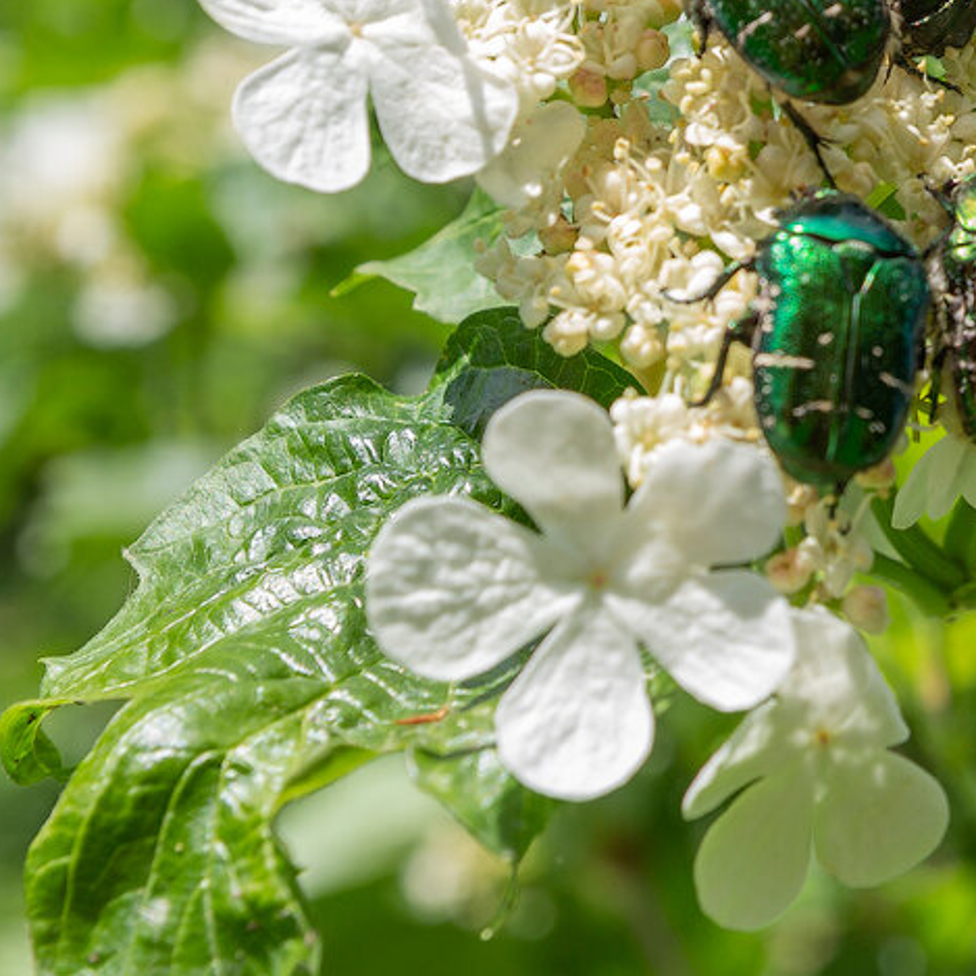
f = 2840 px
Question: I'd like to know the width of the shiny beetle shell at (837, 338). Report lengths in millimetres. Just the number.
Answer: 9

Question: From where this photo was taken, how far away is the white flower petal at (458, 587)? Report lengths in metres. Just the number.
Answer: 0.149

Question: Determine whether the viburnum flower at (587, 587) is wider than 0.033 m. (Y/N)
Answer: N

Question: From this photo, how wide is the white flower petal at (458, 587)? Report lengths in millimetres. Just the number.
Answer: 11

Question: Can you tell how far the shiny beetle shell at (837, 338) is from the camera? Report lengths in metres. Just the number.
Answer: 0.150

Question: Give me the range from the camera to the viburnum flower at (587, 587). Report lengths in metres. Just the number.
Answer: 0.150

